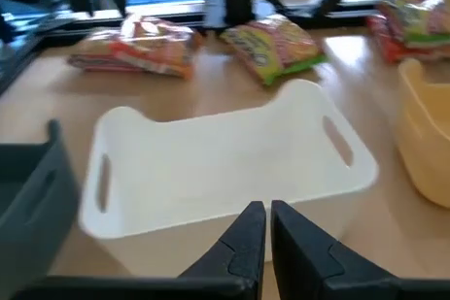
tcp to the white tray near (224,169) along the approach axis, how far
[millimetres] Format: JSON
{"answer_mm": 200}
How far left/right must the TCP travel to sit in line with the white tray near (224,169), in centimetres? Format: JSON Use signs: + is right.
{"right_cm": -2.3}
